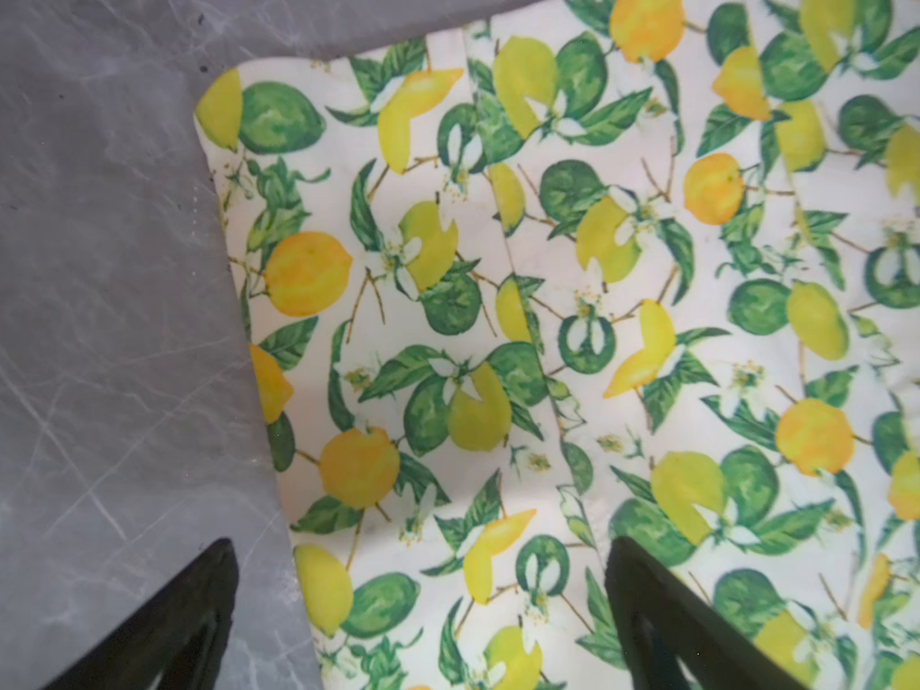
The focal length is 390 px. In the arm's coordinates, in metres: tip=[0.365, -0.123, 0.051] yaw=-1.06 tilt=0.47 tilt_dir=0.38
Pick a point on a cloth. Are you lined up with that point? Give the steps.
Cloth: pixel (575, 287)
Going straight down, the gripper lands at: (422, 504)
Gap right in the picture ≈ 0.051 m
Gap up in the picture ≈ 0.067 m
Picture right, in the arm's axes = (cos(yaw), sin(yaw)) = (cos(-1.06), sin(-1.06)) = (0.489, -0.872)
Picture up, in the arm's axes = (-sin(yaw), cos(yaw)) = (0.872, 0.489)
Move = gap right · picture right + gap up · picture up = 0.051 · (0.489, -0.872) + 0.067 · (0.872, 0.489) = (0.083, -0.012) m
Target = tip + move = (0.365, -0.123) + (0.083, -0.012) = (0.448, -0.135) m
Length of the move = √(0.083² + (-0.012)²) = 0.084 m
Lined up (within 0.02 m)? 0.084 ≥ 0.02, so no
